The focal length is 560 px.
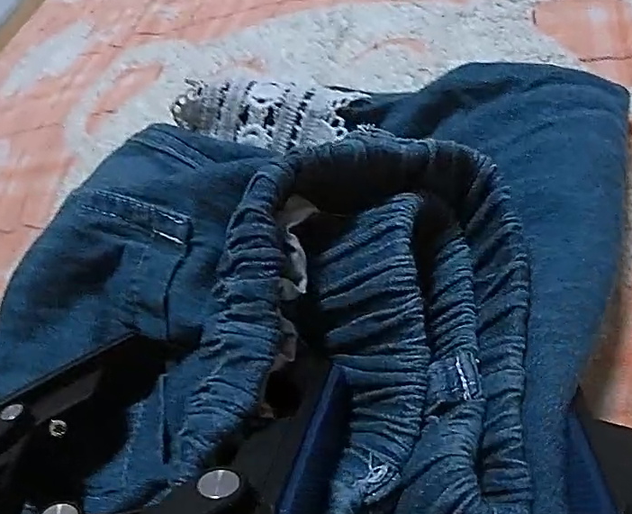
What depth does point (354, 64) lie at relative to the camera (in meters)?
0.242

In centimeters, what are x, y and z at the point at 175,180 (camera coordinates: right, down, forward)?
(-4.1, -2.1, 15.6)

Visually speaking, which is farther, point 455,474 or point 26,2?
point 26,2

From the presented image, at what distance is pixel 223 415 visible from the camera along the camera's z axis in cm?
10.9

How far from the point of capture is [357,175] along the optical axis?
0.406 ft

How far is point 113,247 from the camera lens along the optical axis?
0.501ft

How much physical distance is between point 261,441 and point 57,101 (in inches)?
14.75

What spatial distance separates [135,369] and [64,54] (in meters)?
0.408

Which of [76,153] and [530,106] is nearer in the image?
[530,106]

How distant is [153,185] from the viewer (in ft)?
0.519

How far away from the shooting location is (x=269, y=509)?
0.077m

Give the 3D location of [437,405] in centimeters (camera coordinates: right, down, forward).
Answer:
(2.3, 3.0, 10.6)

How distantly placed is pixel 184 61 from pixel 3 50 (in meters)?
0.437

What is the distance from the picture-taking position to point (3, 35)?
25.66 inches

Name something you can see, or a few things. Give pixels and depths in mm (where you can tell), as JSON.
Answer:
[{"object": "lace", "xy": [267, 105]}, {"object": "pants", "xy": [448, 227], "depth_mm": 121}, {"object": "gathered waistband", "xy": [411, 281], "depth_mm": 113}]

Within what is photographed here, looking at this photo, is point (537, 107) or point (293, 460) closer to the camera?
point (293, 460)

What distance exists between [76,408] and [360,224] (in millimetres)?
83

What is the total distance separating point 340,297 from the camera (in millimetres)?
118
